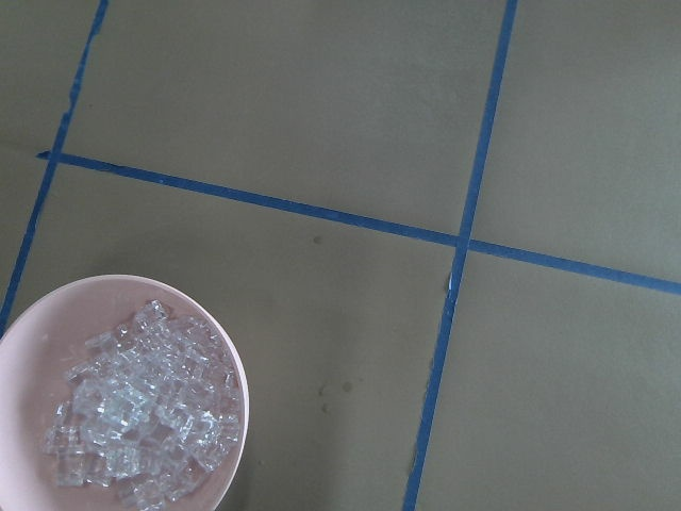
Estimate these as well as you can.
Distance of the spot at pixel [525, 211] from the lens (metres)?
0.448
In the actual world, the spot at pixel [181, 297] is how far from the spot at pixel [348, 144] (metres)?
0.212
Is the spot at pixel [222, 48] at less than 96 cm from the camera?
yes
